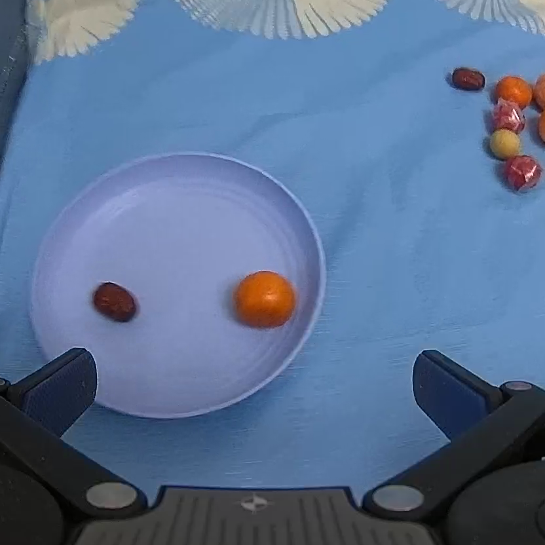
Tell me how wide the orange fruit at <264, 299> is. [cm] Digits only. 4.0
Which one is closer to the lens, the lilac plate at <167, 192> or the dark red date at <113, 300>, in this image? dark red date
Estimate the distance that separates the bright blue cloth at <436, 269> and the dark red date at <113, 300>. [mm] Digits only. 225
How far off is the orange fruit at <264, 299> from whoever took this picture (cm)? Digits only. 29.4
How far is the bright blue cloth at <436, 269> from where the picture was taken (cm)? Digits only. 33.4
